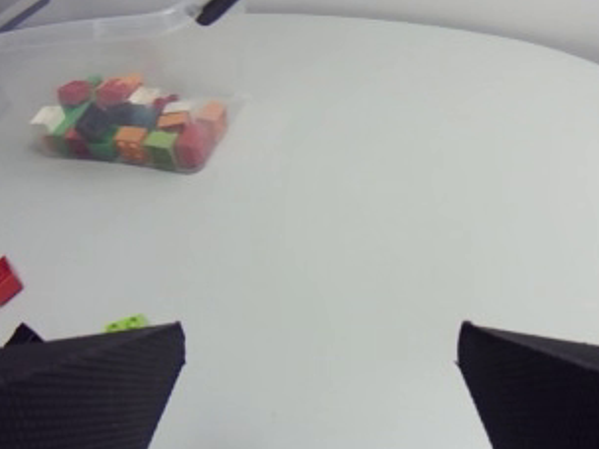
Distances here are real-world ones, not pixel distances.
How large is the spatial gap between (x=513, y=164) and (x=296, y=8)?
472 mm

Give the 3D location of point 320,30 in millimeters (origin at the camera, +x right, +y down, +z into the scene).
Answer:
(28, -293, 632)

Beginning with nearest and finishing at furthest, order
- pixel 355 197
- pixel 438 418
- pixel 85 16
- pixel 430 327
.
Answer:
pixel 438 418 → pixel 430 327 → pixel 355 197 → pixel 85 16

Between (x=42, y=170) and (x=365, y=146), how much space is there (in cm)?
37.2

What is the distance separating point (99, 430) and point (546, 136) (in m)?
0.503

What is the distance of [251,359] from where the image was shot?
0.303m

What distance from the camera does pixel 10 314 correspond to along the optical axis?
338mm

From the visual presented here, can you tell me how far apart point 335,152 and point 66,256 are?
0.280 meters

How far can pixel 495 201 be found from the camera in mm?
380

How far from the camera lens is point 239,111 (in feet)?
1.614

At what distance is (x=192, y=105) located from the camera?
14.99 inches

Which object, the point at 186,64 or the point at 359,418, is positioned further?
the point at 186,64

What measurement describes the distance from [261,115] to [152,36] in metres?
0.215

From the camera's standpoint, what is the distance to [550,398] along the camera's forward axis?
6.3 cm

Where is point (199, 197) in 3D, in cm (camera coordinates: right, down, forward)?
(-9.3, -2.5, 41.2)

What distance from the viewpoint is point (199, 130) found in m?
0.410

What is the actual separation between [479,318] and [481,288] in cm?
2.7

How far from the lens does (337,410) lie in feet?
0.897

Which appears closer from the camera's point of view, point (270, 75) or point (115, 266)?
point (115, 266)

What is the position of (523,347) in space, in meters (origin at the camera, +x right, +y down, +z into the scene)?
(0.041, 0.023, 0.073)

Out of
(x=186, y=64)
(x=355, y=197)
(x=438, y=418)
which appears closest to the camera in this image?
(x=438, y=418)

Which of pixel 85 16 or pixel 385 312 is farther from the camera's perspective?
pixel 85 16

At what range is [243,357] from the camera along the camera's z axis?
0.998 ft
